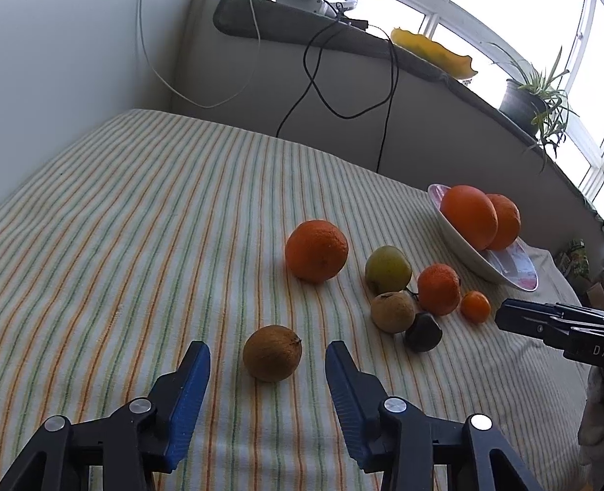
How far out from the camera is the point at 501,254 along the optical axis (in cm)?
33.4

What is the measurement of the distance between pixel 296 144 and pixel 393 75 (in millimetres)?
280

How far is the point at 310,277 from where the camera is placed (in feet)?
0.610

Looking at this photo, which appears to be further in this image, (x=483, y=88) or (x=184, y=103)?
(x=483, y=88)

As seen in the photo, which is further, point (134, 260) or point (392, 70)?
point (392, 70)

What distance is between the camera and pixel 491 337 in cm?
21.4

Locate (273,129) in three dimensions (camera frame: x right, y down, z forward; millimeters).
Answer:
(-49, -221, 537)

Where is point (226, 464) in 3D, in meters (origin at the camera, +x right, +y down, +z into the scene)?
(-0.027, 0.085, 0.091)

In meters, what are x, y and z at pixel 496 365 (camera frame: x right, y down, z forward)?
(0.160, 0.090, 0.189)

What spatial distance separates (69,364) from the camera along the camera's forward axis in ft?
0.306

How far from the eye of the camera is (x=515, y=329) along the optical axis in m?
0.175

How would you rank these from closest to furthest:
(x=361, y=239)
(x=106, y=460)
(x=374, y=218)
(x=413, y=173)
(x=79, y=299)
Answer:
(x=106, y=460)
(x=79, y=299)
(x=361, y=239)
(x=374, y=218)
(x=413, y=173)

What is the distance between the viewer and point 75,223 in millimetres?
154

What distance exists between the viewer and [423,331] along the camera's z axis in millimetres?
167

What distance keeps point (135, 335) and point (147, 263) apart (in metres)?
0.048

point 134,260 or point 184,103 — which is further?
point 184,103

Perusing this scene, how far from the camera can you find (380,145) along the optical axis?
56.6cm

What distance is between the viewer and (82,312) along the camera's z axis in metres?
0.115

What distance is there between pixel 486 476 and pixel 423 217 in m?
0.324

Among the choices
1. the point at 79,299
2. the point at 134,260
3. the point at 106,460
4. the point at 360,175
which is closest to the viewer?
the point at 106,460

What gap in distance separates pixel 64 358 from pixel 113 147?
21.4cm

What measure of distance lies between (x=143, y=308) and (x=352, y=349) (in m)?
0.114

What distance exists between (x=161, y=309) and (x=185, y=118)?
11.07 inches
